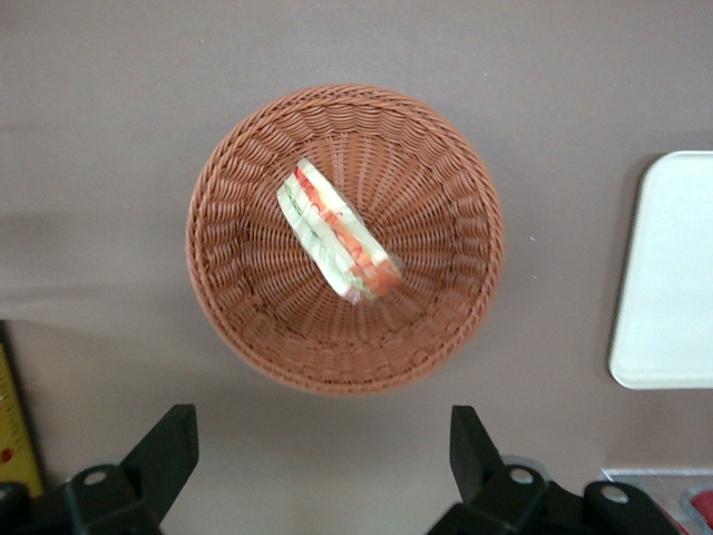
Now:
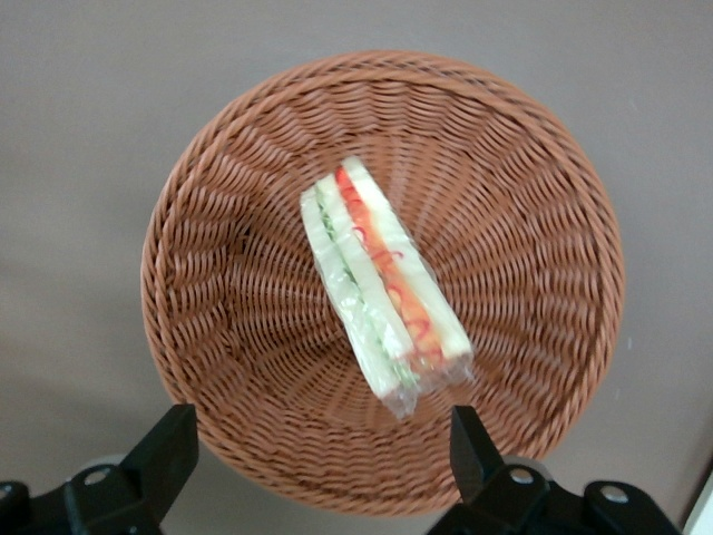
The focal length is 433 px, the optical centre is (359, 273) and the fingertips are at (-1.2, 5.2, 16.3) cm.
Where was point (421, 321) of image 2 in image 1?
[357, 248]
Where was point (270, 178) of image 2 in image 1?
[254, 186]
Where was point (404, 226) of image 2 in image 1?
[343, 196]
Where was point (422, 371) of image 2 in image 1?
[369, 279]
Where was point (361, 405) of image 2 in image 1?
[354, 324]
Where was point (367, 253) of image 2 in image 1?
[321, 218]
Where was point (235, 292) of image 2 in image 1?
[250, 268]
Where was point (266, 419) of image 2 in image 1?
[293, 348]
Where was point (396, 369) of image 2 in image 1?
[347, 277]
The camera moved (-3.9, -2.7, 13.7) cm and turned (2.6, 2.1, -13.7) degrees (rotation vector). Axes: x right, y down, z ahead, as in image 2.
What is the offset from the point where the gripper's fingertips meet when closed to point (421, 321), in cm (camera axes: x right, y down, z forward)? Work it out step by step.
In image 1: (357, 248)
Lens distortion: small
Without the rotation = (357, 248) rotated by (-2.6, -2.1, 13.7) degrees = (345, 266)
Disparity in x = 345 - 421 = -76 px
Pixels from centre = 345 - 359 = -14 px
Depth = (focal length * move right - pixels from centre * move ahead) / disparity = (433 * (-3.9) - (-14) * 13.7) / (-76) = (-1688.7 - (-191.8)) / (-76) = -1496.9 / (-76) = 19.7 cm
Right of the camera = (x - centre x) * depth / focal length = (421 - 359) * 19.7 / 433 = 2.8 cm
Down from the camera = (y - centre y) * depth / focal length = (321 - 273) * 19.7 / 433 = 2.2 cm
Offset = (right, down, depth) - fingertips = (2.8, 2.2, 19.7) - (-1.2, 5.2, 16.3) = (4.0, -3.0, 3.4) cm
Would closing now pinch that exact spot? no
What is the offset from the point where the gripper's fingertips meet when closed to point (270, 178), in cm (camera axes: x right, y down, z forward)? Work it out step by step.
In image 1: (254, 186)
Lens distortion: small, but there's too little parallax to triangulate reliably
Depth ≈ 28.3 cm
Right of the camera = (x - centre x) * depth / focal length = (270 - 359) * 28.3 / 433 = -5.8 cm
Down from the camera = (y - centre y) * depth / focal length = (178 - 273) * 28.3 / 433 = -6.2 cm
Offset = (right, down, depth) - fingertips = (-5.8, -6.2, 28.3) - (-1.2, 5.2, 16.3) = (-4.6, -11.4, 12.0) cm
Would closing now pinch that exact spot? no
